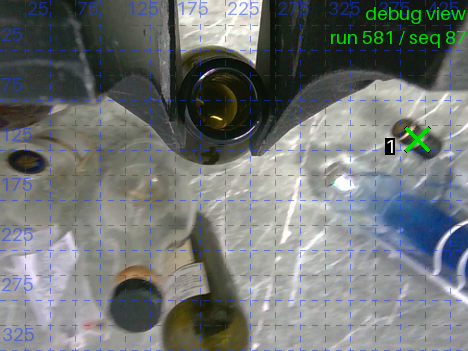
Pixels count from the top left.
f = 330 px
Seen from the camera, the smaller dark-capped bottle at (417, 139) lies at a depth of 15 inches.
